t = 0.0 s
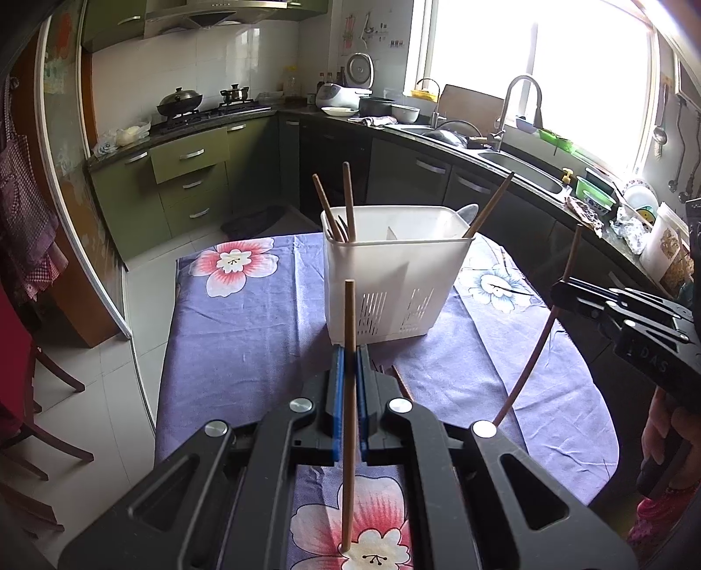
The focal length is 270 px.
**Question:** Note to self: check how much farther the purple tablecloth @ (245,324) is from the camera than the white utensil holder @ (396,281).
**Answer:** about 0.086m

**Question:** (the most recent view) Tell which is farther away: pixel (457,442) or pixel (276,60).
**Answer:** pixel (276,60)

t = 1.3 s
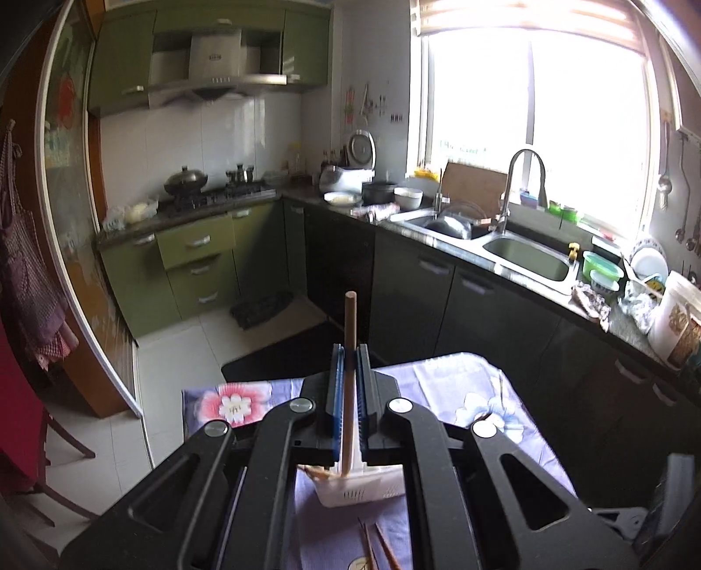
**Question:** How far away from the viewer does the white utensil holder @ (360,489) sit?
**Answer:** about 0.236m

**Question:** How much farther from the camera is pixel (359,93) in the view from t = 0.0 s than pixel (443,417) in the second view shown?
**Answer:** 0.873m

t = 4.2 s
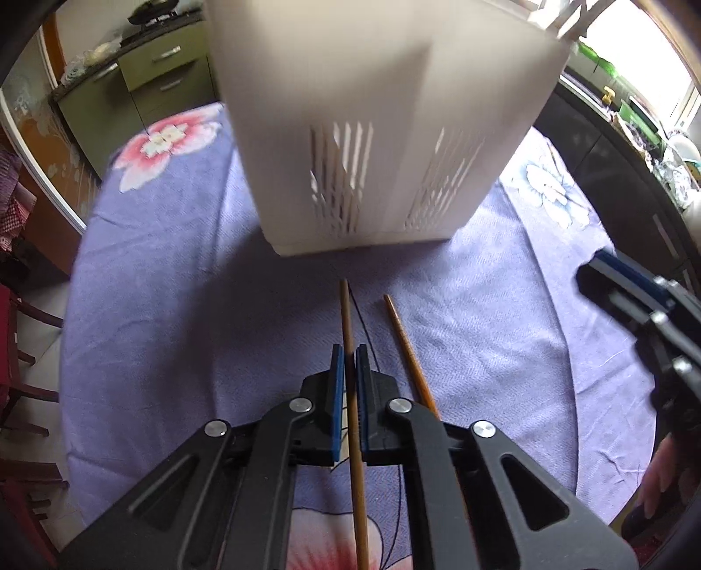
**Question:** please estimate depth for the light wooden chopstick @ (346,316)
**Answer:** about 0.145m

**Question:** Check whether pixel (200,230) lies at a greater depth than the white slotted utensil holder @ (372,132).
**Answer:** yes

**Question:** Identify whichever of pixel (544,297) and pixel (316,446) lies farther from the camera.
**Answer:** pixel (544,297)

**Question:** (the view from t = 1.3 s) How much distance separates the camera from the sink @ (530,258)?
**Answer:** about 0.981m

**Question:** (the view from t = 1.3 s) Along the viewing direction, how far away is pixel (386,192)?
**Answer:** about 1.338m

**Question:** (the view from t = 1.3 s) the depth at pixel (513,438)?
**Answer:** about 0.361m

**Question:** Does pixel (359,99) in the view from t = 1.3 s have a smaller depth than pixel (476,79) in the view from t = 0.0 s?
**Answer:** no

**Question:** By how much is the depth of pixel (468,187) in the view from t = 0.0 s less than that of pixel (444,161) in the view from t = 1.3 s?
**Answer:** 0.661m

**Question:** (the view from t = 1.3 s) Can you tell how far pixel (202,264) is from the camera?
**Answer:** about 1.553m

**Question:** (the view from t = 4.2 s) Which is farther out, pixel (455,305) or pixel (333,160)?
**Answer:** pixel (455,305)

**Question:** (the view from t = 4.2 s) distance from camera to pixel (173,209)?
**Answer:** about 0.185m

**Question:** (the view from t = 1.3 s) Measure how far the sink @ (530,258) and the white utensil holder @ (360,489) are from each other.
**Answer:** about 1.139m

